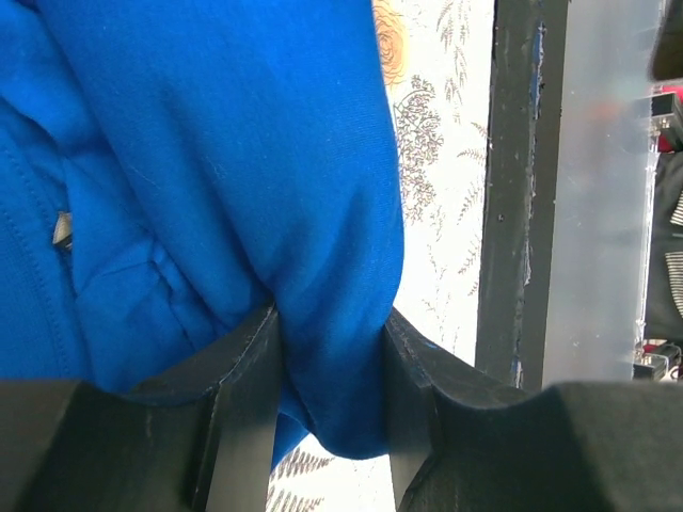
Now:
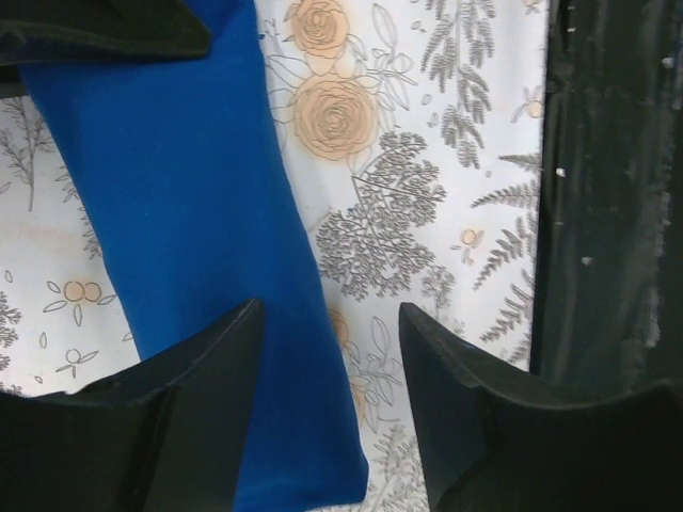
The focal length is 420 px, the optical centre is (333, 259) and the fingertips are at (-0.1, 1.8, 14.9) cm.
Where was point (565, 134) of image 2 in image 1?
[493, 118]
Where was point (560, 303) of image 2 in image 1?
[490, 247]
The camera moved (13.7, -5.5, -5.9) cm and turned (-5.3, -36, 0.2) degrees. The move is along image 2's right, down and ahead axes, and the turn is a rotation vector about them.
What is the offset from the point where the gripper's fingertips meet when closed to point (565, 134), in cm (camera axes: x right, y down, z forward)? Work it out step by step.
Match in image 1: (493, 118)
Lens distortion: small
Without the rotation = (493, 118) rotated by (5.3, 36, -0.2) degrees = (1005, -54)
Shift in x = 1005 - 565 = 440 px
Pixels from centre = 1005 - 333 = 672 px
Depth = (focal length * move right - pixels from centre * move ahead) / shift = (420 * 13.7 - 672 * (-5.9)) / 440 = (5754 - (-3964.8)) / 440 = 9718.8 / 440 = 22.1 cm
Right of the camera ~ 12.4 cm
Down from the camera ~ -6.7 cm
Offset = (right, down, depth) - fingertips = (12.4, -6.7, 22.1) - (-0.1, 1.8, 14.9) = (12.5, -8.5, 7.2) cm
Would the fingertips close on that exact spot? no
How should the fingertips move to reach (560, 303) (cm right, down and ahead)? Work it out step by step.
Match in image 1: (490, 247)
Lens distortion: small
Without the rotation = (490, 247) rotated by (5.3, 36, -0.2) degrees = (973, 182)
Shift in x = 973 - 560 = 413 px
Pixels from centre = 973 - 333 = 640 px
Depth = (focal length * move right - pixels from centre * move ahead) / shift = (420 * 13.7 - 640 * (-5.9)) / 413 = (5754 - (-3776)) / 413 = 9530 / 413 = 23.1 cm
Right of the camera ~ 12.7 cm
Down from the camera ~ 2.4 cm
Offset = (right, down, depth) - fingertips = (12.7, 2.4, 23.1) - (-0.1, 1.8, 14.9) = (12.8, 0.6, 8.2) cm
Would the fingertips close on that exact spot? no
